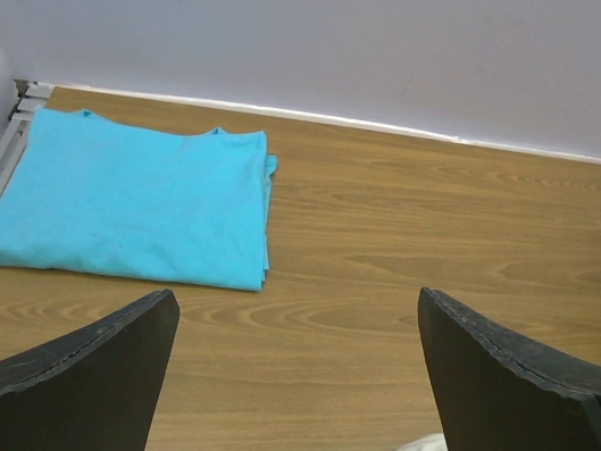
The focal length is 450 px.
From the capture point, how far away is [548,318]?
48.4 centimetres

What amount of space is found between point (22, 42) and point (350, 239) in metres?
0.460

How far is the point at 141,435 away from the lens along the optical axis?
12.0cm

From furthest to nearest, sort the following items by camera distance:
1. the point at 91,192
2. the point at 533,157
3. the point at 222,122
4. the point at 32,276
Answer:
the point at 533,157, the point at 222,122, the point at 91,192, the point at 32,276

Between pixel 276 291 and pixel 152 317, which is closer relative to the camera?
pixel 152 317

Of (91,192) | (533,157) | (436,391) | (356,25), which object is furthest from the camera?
(533,157)

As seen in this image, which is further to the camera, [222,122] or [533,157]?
[533,157]

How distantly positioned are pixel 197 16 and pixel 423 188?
34.9 centimetres

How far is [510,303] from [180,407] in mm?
364

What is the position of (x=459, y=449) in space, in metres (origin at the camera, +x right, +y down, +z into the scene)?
(0.040, 0.057, 0.108)

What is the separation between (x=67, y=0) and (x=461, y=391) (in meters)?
0.592

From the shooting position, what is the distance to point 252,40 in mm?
564

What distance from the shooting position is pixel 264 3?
0.531 m

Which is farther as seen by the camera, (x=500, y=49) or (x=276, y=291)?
(x=500, y=49)

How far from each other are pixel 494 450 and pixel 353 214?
44.7cm

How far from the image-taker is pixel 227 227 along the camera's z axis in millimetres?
453

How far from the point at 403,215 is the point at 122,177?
32.3 centimetres

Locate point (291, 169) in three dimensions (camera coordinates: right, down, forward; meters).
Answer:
(-0.011, -0.069, 0.559)

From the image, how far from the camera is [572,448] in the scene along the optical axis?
0.198 ft

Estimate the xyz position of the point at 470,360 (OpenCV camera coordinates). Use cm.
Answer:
(4.0, 3.1, 10.0)

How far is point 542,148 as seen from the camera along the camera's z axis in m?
0.702

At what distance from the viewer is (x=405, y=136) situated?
25.60 inches

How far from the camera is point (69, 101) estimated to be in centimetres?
56.6
